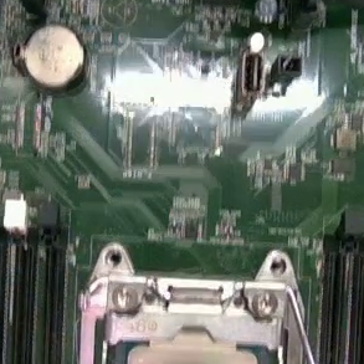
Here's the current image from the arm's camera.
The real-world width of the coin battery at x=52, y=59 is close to 21 mm.
